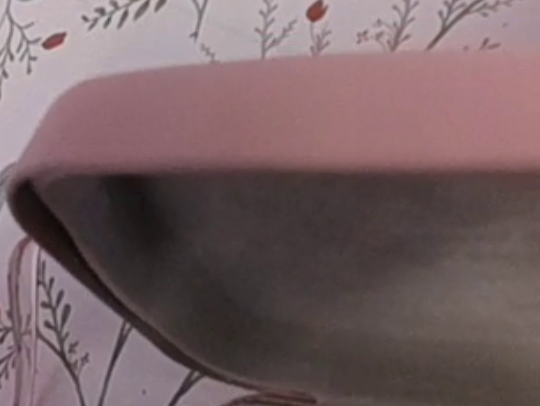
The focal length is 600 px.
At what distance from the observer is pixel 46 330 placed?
14.6 cm

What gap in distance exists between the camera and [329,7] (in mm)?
150

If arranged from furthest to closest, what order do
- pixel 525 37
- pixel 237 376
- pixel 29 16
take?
1. pixel 29 16
2. pixel 525 37
3. pixel 237 376

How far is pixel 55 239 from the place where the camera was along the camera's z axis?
0.075 meters

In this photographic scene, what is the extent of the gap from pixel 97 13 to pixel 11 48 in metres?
0.037

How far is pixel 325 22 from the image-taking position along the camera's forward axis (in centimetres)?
14.9

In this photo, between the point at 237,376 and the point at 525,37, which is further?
the point at 525,37

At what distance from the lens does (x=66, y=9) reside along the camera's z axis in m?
0.189

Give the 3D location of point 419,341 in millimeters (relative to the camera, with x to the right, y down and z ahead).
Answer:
(22, 21, 88)

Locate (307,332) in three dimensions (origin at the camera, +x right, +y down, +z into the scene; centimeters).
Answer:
(0.6, 2.1, 9.5)

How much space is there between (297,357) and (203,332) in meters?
0.017

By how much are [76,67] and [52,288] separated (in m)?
0.069

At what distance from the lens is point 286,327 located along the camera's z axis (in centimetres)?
9.6

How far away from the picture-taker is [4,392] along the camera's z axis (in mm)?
145

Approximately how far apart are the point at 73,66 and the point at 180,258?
0.114 m

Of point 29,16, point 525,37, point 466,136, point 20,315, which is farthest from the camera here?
point 29,16

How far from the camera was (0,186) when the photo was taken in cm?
17.0

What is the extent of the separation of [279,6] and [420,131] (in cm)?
11.5

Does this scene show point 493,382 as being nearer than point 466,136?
No

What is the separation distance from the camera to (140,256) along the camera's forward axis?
8.2 centimetres

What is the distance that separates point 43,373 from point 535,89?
0.135 m

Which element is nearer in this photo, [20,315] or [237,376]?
[237,376]

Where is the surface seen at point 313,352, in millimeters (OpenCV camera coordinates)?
(7, 25, 99)
